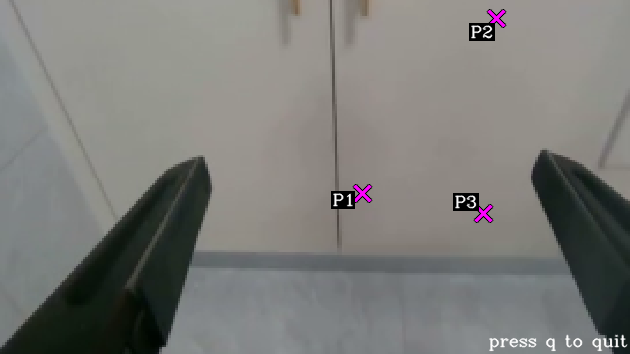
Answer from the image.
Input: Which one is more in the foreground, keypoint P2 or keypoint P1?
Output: Keypoint P2.
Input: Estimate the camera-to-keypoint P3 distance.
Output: ~71.2cm.
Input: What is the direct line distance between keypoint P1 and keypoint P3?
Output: ~20.6cm.
